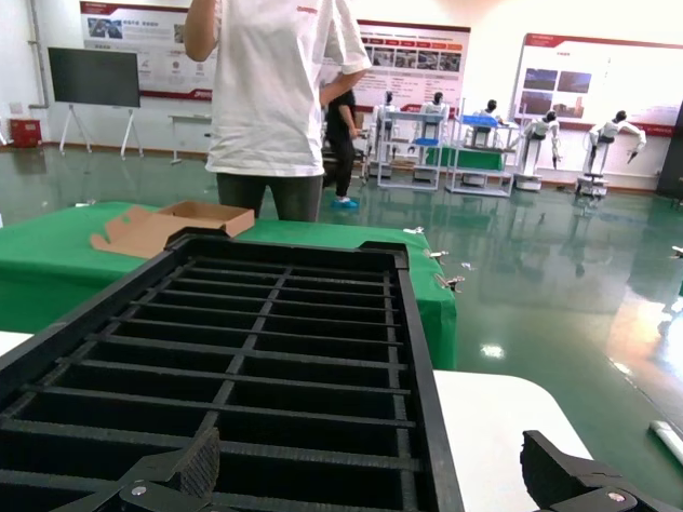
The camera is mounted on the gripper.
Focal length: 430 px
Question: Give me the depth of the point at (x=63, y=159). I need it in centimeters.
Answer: Approximately 642.1 cm

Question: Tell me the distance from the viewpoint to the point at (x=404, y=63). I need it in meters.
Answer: Approximately 6.394 m

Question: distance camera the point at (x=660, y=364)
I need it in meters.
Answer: Approximately 2.065 m

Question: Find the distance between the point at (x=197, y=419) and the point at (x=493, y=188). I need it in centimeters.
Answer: Approximately 664.2 cm

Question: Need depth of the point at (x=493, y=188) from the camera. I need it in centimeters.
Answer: Approximately 639.5 cm

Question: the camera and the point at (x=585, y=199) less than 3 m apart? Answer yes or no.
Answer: No

